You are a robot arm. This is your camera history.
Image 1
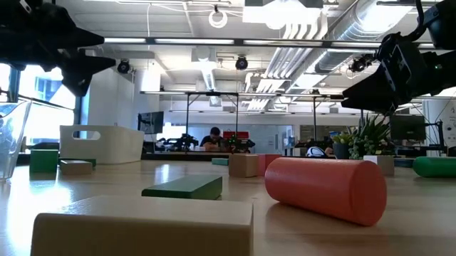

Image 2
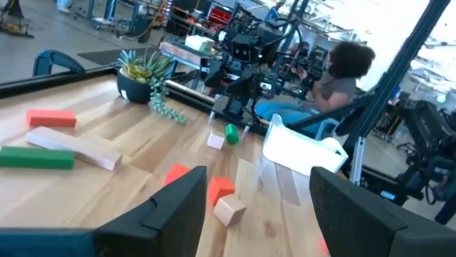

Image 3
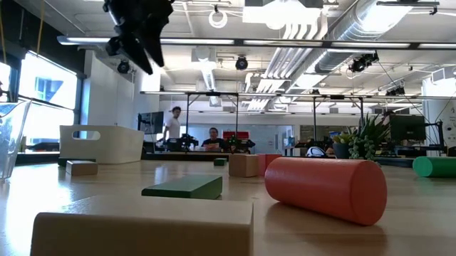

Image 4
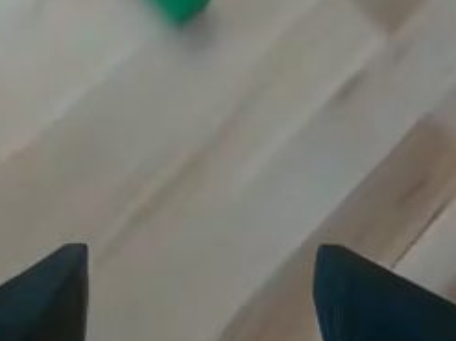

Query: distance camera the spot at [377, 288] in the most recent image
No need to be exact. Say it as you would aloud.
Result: four inches
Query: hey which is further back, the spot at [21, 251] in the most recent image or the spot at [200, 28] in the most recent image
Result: the spot at [200, 28] in the most recent image
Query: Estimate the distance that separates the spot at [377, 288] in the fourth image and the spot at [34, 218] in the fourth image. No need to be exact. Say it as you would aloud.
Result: nine inches
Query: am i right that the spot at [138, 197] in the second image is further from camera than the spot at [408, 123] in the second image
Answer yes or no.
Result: no
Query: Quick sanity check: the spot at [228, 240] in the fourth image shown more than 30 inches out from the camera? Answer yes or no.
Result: no
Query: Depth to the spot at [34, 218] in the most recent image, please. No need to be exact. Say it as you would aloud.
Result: eleven inches
